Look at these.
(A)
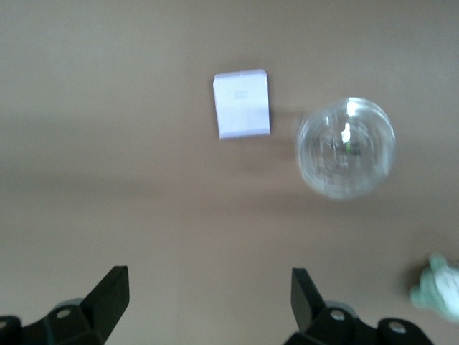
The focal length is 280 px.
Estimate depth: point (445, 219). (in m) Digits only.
0.457
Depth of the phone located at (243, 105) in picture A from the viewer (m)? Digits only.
0.400
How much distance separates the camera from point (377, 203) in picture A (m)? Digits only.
0.452
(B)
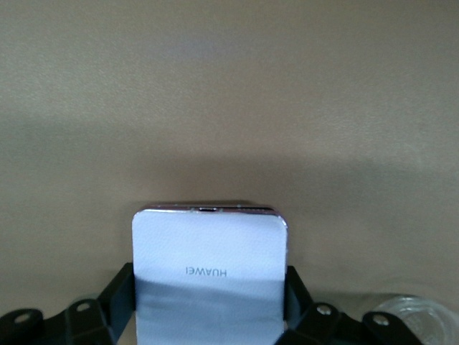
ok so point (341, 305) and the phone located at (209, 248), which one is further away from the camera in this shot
point (341, 305)
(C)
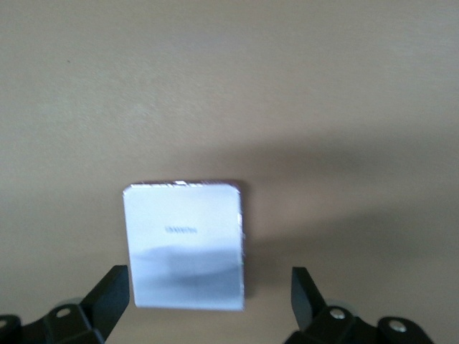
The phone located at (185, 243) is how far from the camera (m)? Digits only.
0.178
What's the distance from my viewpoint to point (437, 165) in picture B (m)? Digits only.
0.153
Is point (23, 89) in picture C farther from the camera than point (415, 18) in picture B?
Yep
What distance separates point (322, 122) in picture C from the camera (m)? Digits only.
0.177
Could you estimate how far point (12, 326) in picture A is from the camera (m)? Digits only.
0.099
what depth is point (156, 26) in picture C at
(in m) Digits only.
0.175
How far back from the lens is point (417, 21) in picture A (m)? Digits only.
0.374
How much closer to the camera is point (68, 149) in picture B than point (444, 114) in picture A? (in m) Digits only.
0.266
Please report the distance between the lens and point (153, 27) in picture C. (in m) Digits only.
0.175
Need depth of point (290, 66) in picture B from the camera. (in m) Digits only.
0.143
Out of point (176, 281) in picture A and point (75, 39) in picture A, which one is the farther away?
point (176, 281) in picture A
